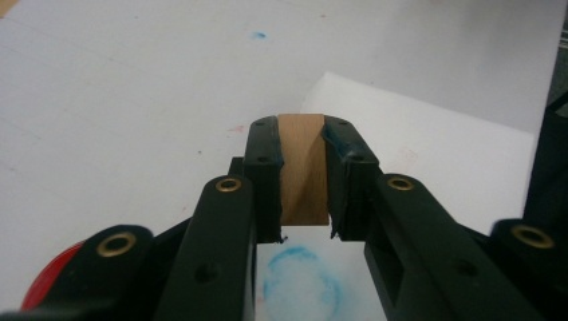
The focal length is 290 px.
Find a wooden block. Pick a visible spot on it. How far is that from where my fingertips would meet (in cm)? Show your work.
Where the fingertips would meet: at (297, 148), depth ≈ 10.8 cm
Wooden block: at (304, 171), depth ≈ 9.9 cm
Ahead = object depth − fingertip depth = 9.9 − 10.8 = -0.9 cm
Right of the fingertips ≈ 0.2 cm
Down from the fingertips ≈ 0.8 cm
Total distance = √(ahead² + right² + down²) = √((-0.9)² + 0.2² + 0.8²) = 1.2 cm
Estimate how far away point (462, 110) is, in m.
0.210
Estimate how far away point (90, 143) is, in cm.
23.1
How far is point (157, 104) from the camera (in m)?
0.239
